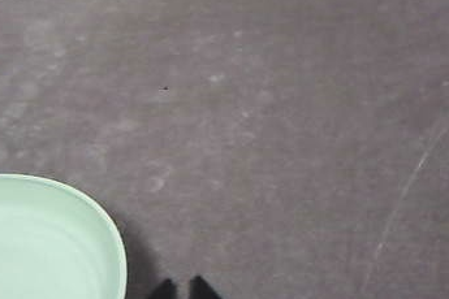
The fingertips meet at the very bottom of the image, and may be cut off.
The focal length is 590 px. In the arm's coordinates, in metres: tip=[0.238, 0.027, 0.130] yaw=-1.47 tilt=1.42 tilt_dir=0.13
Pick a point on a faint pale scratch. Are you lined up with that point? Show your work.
Faint pale scratch: pixel (424, 157)
Where the gripper would land if lowered vertically: below the image
Gap right in the image ≈ 0.124 m
Gap up in the image ≈ 0.208 m
Image right, in the arm's axes = (cos(yaw), sin(yaw)) = (cos(-1.47), sin(-1.47)) = (0.101, -0.995)
Image up, in the arm's axes = (-sin(yaw), cos(yaw)) = (0.995, 0.101)
Move = gap right · image right + gap up · image up = 0.124 · (0.101, -0.995) + 0.208 · (0.995, 0.101) = (0.219, -0.102) m
New position = tip + move = (0.238, 0.027) + (0.219, -0.102) = (0.457, -0.075) m
Distance to move = √(0.219² + (-0.102)²) = 0.242 m
Lined up (within 0.02 m)? 0.242 ≥ 0.02, so no
